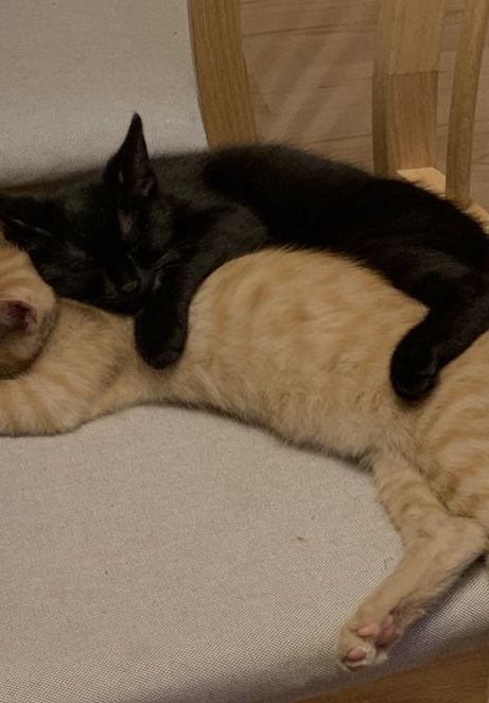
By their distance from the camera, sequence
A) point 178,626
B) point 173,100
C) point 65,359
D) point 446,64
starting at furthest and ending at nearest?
point 446,64
point 173,100
point 65,359
point 178,626

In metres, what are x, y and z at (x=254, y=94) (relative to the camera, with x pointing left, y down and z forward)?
(-0.02, -0.45, 2.26)

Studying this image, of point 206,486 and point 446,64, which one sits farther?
point 446,64

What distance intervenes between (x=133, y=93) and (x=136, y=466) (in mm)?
474

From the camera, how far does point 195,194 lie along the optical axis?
1214mm

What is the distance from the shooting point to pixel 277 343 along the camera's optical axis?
1.07 metres

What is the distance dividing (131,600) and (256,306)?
340 mm

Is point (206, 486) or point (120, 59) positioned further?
point (120, 59)

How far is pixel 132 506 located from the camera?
0.89m

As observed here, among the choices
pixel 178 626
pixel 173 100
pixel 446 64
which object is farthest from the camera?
pixel 446 64

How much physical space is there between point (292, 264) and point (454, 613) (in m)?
0.37

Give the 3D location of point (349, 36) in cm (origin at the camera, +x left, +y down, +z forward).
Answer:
(-20, -60, 245)

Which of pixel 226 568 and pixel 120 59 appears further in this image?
pixel 120 59

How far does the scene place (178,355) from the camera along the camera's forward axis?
106cm

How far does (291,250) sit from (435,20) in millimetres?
230

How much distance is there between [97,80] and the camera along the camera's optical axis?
127 centimetres

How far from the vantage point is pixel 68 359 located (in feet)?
3.53

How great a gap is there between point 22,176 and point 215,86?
22 cm

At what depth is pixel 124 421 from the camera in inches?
38.7

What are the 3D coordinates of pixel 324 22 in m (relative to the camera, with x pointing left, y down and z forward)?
(-0.15, -0.63, 2.49)

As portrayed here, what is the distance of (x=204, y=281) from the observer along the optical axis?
1144 millimetres

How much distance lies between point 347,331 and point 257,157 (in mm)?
279

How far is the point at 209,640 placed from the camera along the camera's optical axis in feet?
2.60
